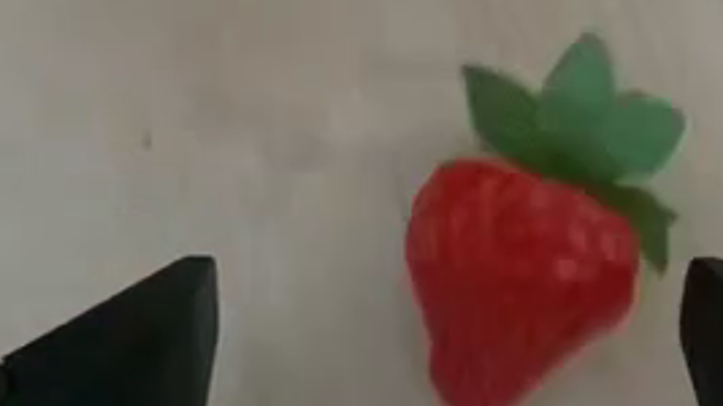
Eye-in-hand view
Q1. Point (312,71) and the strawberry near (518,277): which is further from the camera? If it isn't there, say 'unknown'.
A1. Point (312,71)

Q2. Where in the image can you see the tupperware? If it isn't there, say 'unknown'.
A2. unknown

